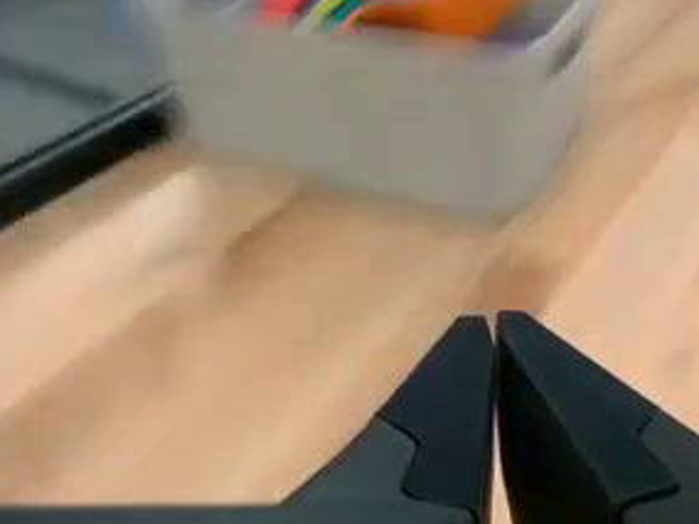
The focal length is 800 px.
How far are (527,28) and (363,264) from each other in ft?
0.541

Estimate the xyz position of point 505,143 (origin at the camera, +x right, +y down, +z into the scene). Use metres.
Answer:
(0.063, -0.047, 0.312)

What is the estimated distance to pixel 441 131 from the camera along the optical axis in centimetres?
30.1

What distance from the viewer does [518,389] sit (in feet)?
0.284

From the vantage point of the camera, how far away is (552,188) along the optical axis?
355 millimetres

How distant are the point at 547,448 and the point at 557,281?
0.769 ft

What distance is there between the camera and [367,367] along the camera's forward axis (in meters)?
0.277

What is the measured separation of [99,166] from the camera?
0.397m

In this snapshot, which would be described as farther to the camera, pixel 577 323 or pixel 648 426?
pixel 577 323

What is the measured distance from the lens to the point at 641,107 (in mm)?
407

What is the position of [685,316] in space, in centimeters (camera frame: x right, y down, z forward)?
(12.2, 2.0, 28.2)

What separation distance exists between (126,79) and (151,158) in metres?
2.273

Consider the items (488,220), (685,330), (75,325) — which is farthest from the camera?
(488,220)

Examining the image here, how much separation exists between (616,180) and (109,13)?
9.798 ft

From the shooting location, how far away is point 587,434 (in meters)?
0.070

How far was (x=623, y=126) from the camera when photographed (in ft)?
1.286

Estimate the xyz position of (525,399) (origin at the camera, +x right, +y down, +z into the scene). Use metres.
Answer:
(0.019, 0.015, 0.084)

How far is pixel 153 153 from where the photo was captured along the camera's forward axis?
40.9 cm

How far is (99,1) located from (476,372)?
3.383 m

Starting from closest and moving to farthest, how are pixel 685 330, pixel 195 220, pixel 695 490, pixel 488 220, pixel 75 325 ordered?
1. pixel 695 490
2. pixel 685 330
3. pixel 75 325
4. pixel 488 220
5. pixel 195 220

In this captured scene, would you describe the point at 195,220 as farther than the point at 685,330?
Yes

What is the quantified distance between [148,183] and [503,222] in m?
0.170
